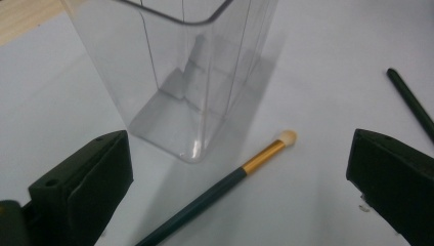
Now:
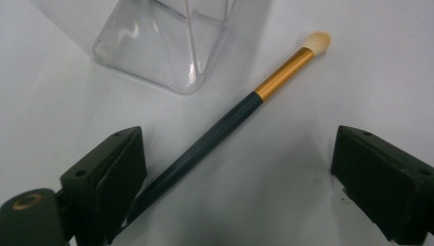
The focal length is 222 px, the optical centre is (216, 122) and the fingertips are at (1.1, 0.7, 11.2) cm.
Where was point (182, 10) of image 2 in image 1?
[200, 106]
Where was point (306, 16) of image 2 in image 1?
[281, 118]
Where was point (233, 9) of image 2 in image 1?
[231, 109]
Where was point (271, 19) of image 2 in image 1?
[257, 118]
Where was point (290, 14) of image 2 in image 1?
[270, 116]
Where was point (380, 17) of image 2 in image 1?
[332, 125]
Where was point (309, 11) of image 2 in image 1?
[283, 115]
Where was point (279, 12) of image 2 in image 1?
[263, 114]
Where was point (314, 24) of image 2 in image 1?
[286, 124]
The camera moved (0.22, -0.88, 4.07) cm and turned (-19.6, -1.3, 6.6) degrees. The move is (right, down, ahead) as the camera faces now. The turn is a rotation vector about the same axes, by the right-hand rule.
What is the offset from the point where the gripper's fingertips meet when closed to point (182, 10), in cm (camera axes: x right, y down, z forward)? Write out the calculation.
Same point in image 1: (200, 106)
Lens distortion: small
Corrected for the turn = (200, 106) rotated by (19.6, 1.3, -6.6) degrees = (197, 27)
Disparity in y = 27 - 10 = 17 px
Pixels from centre = 27 - 122 = -95 px
Depth = (focal length * move down - pixels from centre * move ahead) / disparity = (222 * (-0.88) - (-95) * 4.07) / 17 = (-195.36 - (-386.65)) / 17 = 191.29 / 17 = 11.3 cm
Right of the camera = (x - centre x) * depth / focal length = (182 - 216) * 11.3 / 222 = -1.7 cm
Down from the camera = (y - centre y) * depth / focal length = (10 - 122) * 11.3 / 222 = -5.7 cm
Offset = (right, down, depth) - fingertips = (-1.7, -5.7, 11.3) - (1.1, 0.7, 11.2) = (-2.8, -6.4, 0.1) cm
Between the fingers? no
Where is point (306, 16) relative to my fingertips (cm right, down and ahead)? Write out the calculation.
Same point in image 1: (281, 118)
Lens distortion: small
Corrected for the turn = (281, 118) rotated by (19.6, 1.3, -6.6) degrees = (286, 30)
Disparity in x = 286 - 306 = -20 px
Pixels from centre = 286 - 216 = 70 px
Depth = (focal length * move right - pixels from centre * move ahead) / disparity = (222 * 0.22 - 70 * 4.07) / (-20) = (48.84 - 284.9) / (-20) = -236.06 / (-20) = 11.8 cm
Right of the camera = (x - centre x) * depth / focal length = (306 - 216) * 11.8 / 222 = 4.8 cm
Down from the camera = (y - centre y) * depth / focal length = (16 - 122) * 11.8 / 222 = -5.6 cm
Offset = (right, down, depth) - fingertips = (4.8, -5.6, 11.8) - (1.1, 0.7, 11.2) = (3.7, -6.3, 0.6) cm
Between the fingers? no
